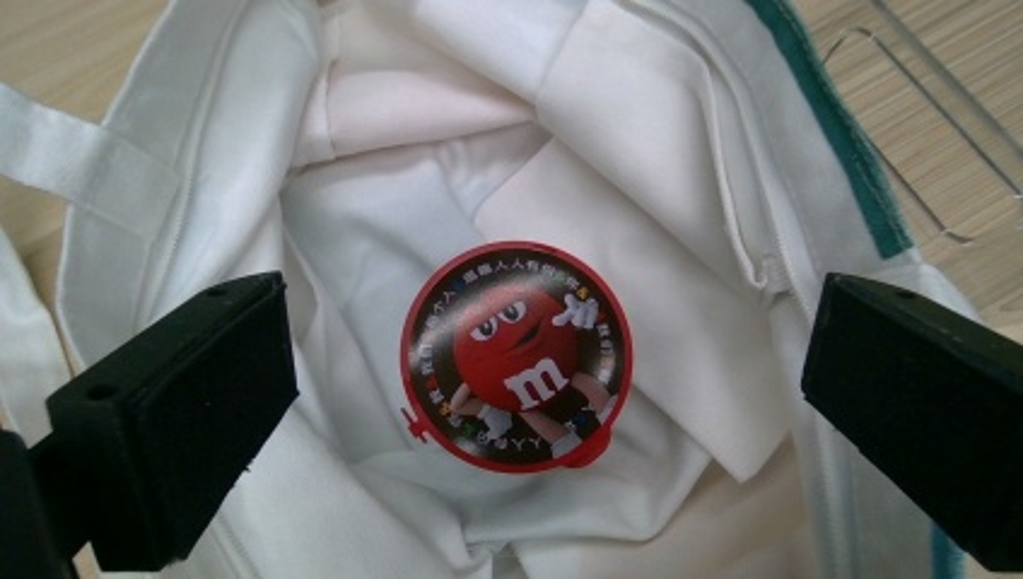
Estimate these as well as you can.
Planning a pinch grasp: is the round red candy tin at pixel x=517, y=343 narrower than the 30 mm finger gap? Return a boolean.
False
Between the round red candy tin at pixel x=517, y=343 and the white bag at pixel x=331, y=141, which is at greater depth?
That's the white bag.
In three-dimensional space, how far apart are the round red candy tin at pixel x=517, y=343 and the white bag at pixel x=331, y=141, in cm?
Close to 13.5 cm.
